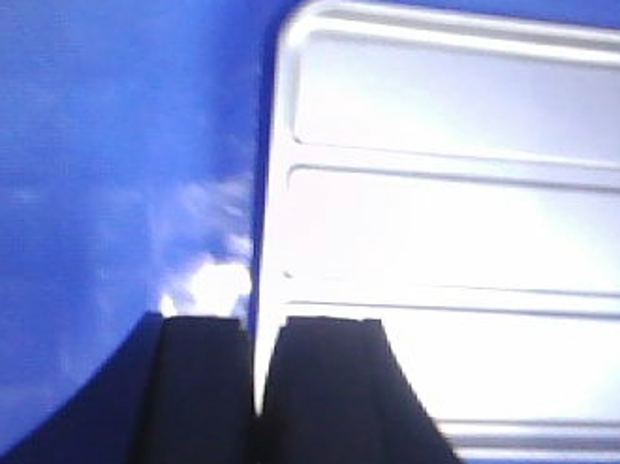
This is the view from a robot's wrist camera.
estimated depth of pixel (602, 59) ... 11.7 in
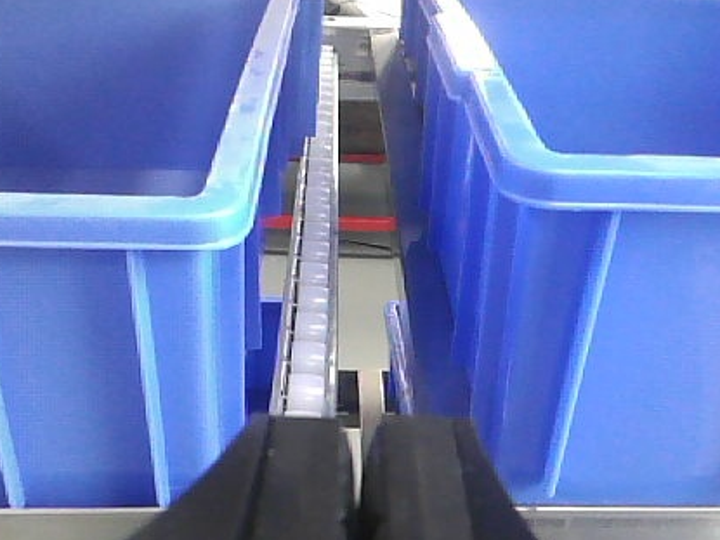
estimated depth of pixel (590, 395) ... 14.0 in
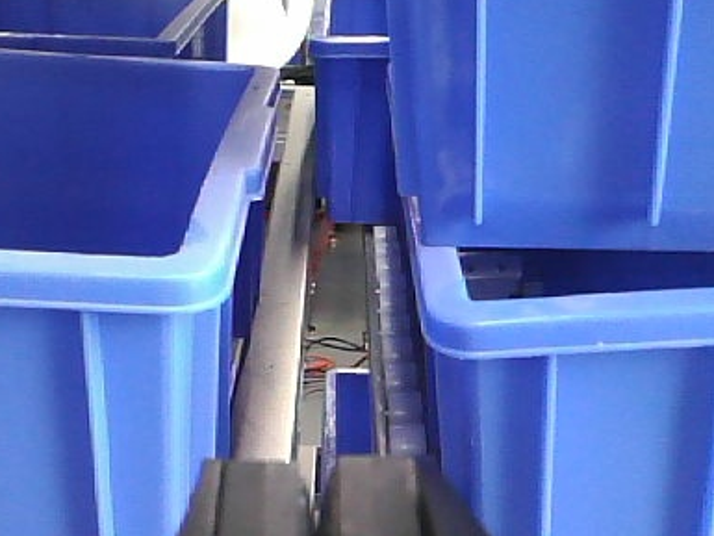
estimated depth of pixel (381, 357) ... 25.1 in
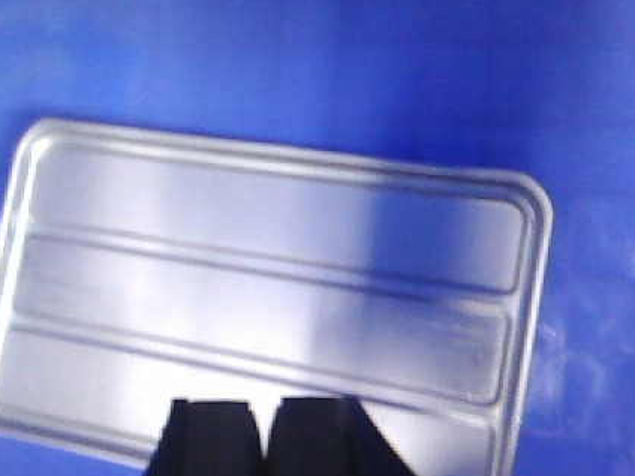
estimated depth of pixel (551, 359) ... 11.0 in
